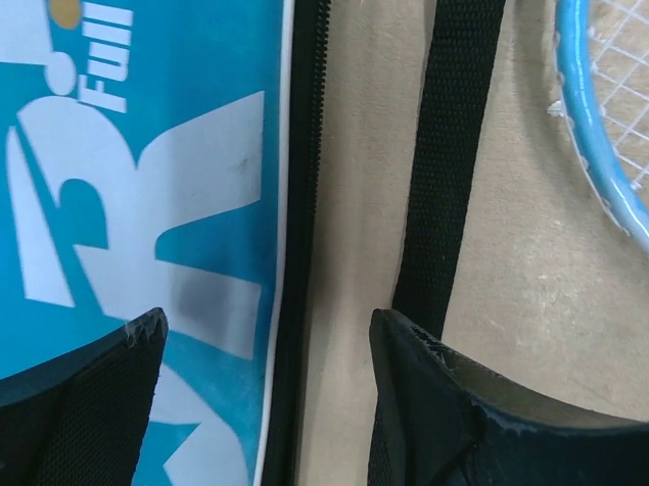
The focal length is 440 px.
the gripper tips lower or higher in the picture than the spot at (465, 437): Higher
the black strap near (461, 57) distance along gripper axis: 5 centimeters
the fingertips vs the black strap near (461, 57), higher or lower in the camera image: Lower
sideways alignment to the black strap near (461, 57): Right by 6 centimeters
